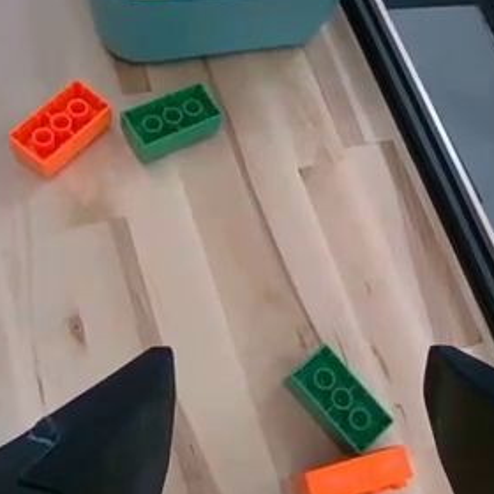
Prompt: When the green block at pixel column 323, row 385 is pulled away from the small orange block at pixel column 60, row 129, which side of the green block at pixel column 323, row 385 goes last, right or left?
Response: Left

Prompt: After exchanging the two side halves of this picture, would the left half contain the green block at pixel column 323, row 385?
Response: Yes

